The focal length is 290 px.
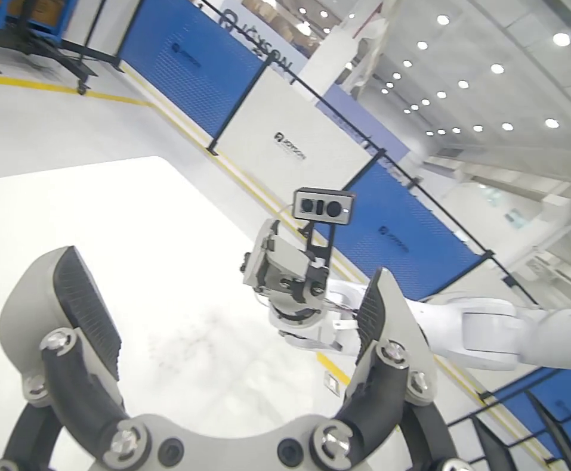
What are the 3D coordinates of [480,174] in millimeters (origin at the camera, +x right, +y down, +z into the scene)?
(3776, -1171, 6176)

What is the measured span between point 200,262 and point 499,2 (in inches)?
210.58

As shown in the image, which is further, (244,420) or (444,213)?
(444,213)

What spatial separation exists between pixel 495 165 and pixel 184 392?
7.60m

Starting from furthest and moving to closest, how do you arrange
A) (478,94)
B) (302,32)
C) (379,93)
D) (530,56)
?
1. (379,93)
2. (302,32)
3. (478,94)
4. (530,56)

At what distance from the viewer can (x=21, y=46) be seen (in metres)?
1.76

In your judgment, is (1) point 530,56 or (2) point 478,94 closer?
(1) point 530,56

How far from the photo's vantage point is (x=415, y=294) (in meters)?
3.35

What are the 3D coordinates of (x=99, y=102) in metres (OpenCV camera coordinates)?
(-1.568, -1.148, 2.241)

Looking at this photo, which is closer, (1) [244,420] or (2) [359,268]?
(1) [244,420]

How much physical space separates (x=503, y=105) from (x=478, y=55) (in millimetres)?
1051

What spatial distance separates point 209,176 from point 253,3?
16.768ft

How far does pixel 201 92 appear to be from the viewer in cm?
307.0

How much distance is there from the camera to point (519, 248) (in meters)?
4.52

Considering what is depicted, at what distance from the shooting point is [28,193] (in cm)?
34.6

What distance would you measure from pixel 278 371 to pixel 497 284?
349.2 centimetres

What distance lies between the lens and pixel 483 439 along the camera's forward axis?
5.480ft

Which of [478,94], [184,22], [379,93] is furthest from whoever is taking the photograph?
[379,93]

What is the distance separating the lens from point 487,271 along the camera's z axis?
3173 mm

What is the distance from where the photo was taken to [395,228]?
3159 millimetres

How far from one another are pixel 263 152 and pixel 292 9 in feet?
15.42

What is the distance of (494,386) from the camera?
3435 mm

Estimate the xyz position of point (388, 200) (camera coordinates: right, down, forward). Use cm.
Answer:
(102.2, -34.9, 308.3)
